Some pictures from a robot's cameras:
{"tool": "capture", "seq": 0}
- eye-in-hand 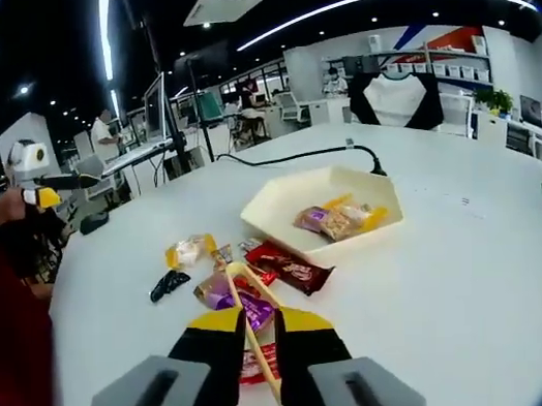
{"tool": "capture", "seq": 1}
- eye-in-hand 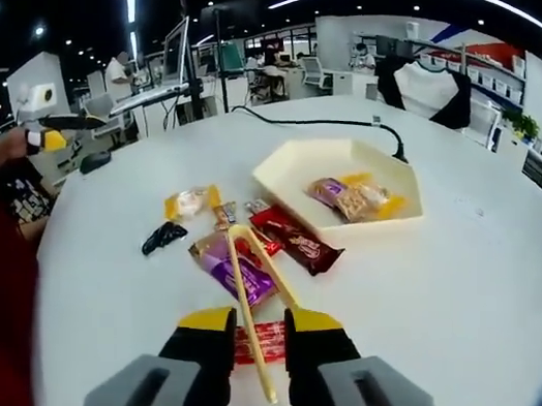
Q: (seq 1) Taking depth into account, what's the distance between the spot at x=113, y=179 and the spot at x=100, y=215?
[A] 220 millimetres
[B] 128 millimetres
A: B
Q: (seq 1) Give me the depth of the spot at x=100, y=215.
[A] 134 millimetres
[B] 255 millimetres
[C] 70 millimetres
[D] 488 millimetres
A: B
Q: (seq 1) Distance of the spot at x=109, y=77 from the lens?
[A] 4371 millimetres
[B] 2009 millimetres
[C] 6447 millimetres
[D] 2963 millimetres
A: B
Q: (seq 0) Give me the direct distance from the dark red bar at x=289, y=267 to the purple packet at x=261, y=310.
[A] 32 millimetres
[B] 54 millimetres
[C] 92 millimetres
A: B
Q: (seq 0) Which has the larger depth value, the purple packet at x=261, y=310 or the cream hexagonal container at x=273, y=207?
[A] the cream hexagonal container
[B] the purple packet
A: A
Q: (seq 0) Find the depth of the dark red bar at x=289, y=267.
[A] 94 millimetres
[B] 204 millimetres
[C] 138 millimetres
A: B
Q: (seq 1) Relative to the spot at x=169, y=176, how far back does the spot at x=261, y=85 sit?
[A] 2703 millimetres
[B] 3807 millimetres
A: B
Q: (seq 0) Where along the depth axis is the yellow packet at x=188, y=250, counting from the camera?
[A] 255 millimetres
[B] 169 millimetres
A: A
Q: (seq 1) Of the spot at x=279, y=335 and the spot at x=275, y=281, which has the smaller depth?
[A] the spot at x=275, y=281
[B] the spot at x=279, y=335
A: B
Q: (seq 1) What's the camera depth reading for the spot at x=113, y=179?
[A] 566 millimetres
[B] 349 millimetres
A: B
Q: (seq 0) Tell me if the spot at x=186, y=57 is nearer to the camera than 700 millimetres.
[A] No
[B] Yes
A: A
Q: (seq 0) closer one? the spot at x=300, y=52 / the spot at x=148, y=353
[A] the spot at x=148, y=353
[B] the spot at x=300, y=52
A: A
